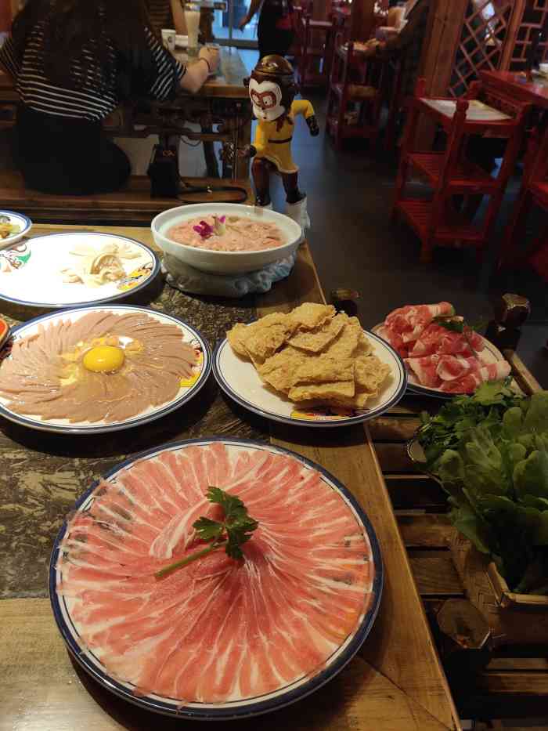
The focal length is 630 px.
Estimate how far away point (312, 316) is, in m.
0.72
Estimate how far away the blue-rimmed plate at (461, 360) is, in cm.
91.3
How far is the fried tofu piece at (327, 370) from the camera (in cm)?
67.9
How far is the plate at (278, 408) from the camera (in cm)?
72.7
